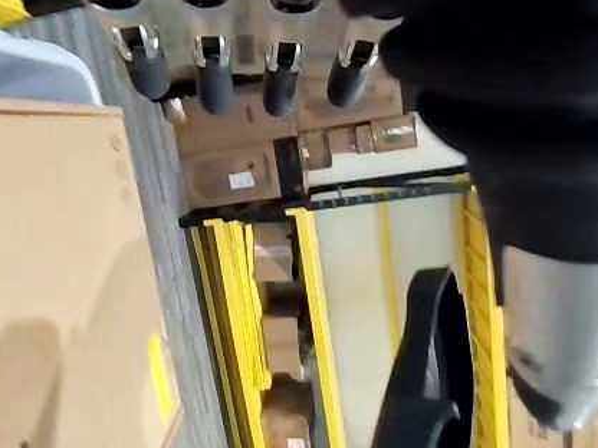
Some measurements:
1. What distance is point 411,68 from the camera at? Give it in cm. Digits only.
6.5
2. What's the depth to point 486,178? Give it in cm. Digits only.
7.1
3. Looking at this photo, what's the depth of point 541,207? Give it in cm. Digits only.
6.8
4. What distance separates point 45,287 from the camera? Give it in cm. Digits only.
31.6
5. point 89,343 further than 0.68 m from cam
No
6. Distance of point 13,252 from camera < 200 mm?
No
